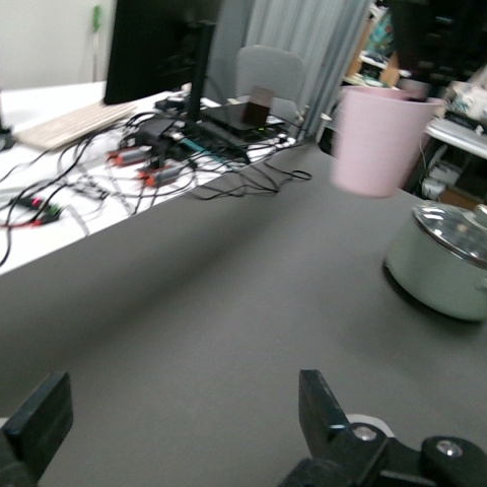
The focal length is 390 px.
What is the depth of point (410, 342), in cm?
68.7
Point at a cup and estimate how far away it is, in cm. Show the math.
Pixel: (381, 137)
Edge pixels: (335, 130), (418, 152)
Apparent span = √((418 − 335)² + (152 − 130)²) = 86 px
Actual span ≈ 8.3 cm
Depth = focal length × actual span / apparent span = 390 × 8.3 / 86 = 37.6 cm
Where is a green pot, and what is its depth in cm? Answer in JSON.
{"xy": [458, 259], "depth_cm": 69.2}
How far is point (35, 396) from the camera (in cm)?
12.9
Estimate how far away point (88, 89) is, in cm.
134.6
